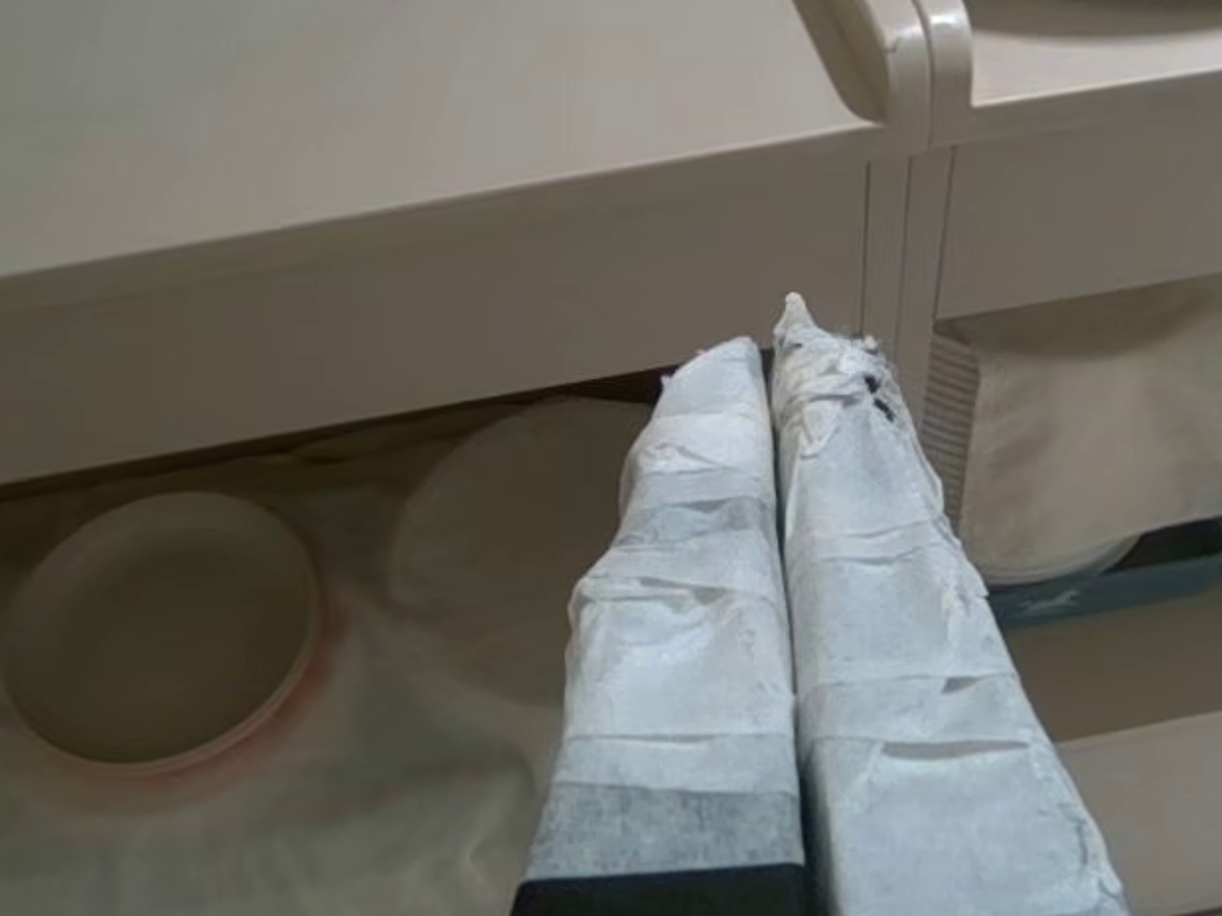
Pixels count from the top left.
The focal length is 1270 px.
**Question:** Test: the beige-pink plate width greater than 40 cm?
**Answer:** No

